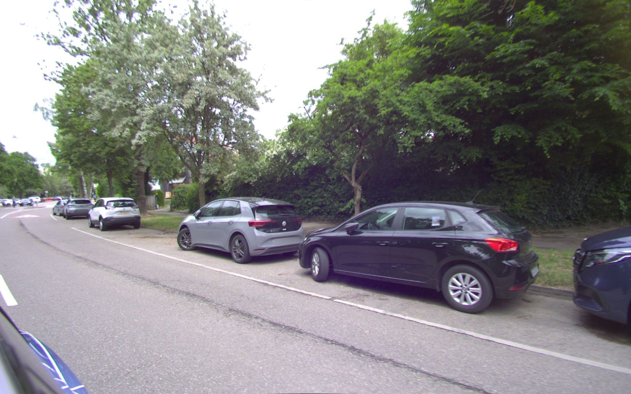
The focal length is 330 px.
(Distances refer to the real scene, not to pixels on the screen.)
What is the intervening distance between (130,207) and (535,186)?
55.5 ft

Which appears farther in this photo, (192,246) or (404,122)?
(192,246)

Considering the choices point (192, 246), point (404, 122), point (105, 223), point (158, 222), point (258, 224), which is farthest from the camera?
point (158, 222)

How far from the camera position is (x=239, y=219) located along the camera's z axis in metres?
7.82

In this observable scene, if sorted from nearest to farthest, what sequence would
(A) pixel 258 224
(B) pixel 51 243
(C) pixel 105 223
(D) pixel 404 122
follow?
(A) pixel 258 224 → (D) pixel 404 122 → (B) pixel 51 243 → (C) pixel 105 223

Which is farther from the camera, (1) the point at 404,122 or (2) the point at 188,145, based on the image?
(2) the point at 188,145

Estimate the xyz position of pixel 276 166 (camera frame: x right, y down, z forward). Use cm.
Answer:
(-155, -129, 1490)

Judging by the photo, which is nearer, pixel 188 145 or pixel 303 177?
pixel 188 145

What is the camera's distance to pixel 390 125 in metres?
8.95

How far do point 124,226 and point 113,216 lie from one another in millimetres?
1092

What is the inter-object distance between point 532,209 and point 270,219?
27.4 feet

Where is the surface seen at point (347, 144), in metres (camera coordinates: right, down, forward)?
(1.37, -1.85, 12.13)

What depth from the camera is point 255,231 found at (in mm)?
7435

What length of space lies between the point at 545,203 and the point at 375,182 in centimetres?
548

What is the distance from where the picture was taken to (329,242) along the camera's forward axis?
9.55 m

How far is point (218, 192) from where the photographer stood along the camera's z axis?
822 inches

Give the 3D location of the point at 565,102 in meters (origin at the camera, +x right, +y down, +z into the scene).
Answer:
(6.22, -2.22, 8.00)

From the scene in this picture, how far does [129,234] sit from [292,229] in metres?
10.7

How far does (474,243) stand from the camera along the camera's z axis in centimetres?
440

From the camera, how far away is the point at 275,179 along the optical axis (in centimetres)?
1799

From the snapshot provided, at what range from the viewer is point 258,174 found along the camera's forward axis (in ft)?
59.7

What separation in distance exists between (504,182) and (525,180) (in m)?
0.58

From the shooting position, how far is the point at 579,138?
8199 mm
